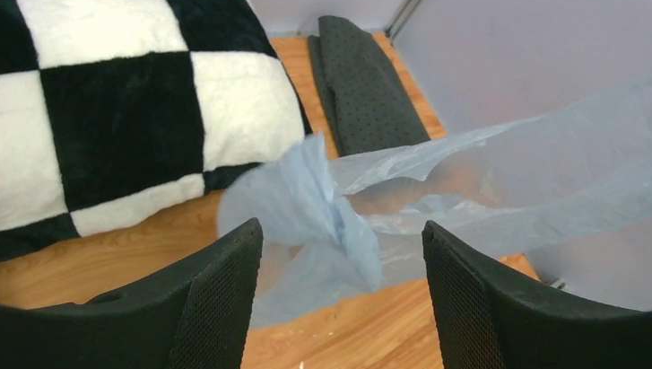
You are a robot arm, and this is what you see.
Looking through the camera, point column 484, row 114 is about 87 centimetres away.
The distance from the camera to point column 198, row 255 comes out to 11 centimetres.
Between point column 196, row 12 and point column 50, row 201, the distance is 28 centimetres.
Comparing how far point column 46, row 77 and point column 405, row 285 are from the camera, the farther is point column 405, row 285.
